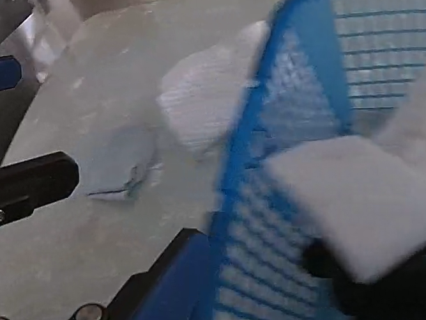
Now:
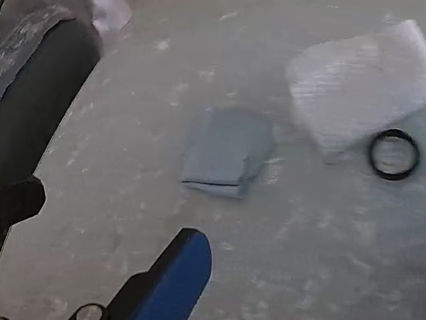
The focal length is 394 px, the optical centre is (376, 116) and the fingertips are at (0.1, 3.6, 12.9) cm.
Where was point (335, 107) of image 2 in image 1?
[197, 110]
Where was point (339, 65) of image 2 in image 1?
[196, 73]
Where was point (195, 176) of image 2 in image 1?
[95, 188]
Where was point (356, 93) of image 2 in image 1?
[214, 95]
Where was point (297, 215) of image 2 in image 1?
[173, 210]
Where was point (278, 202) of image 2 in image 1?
[159, 201]
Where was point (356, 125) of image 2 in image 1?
[215, 123]
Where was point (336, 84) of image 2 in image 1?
[197, 90]
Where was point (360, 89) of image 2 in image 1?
[217, 91]
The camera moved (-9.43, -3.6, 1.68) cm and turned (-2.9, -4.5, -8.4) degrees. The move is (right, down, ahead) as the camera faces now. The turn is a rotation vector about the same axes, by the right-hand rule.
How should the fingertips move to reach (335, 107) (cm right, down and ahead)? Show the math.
Match in image 1: (197, 110)
Lens distortion: too large to triangulate
Depth ≈ 31.6 cm
Right of the camera = (x - centre x) * depth / focal length = (335 - 376) * 31.6 / 394 = -3.3 cm
Down from the camera = (y - centre y) * depth / focal length = (107 - 116) * 31.6 / 394 = -0.7 cm
Offset = (right, down, depth) - fingertips = (-3.3, -0.7, 31.6) - (0.1, 3.6, 12.9) = (-3.4, -4.3, 18.7) cm
Would closing now pinch that exact spot? no
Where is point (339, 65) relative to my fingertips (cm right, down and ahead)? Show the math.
Match in image 1: (196, 73)
Lens distortion: too large to triangulate
Depth ≈ 32.1 cm
Right of the camera = (x - centre x) * depth / focal length = (339 - 376) * 32.1 / 394 = -3.0 cm
Down from the camera = (y - centre y) * depth / focal length = (65 - 116) * 32.1 / 394 = -4.2 cm
Offset = (right, down, depth) - fingertips = (-3.0, -4.2, 32.1) - (0.1, 3.6, 12.9) = (-3.1, -7.8, 19.2) cm
Would closing now pinch that exact spot? no
